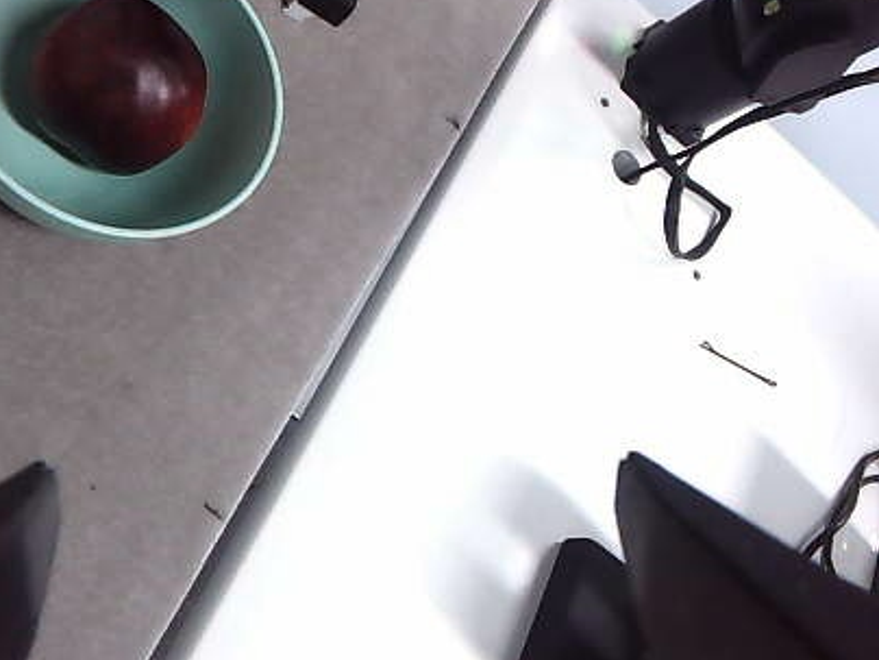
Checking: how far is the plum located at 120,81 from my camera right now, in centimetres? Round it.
That's 33 cm.
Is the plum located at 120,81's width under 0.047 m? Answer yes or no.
No.
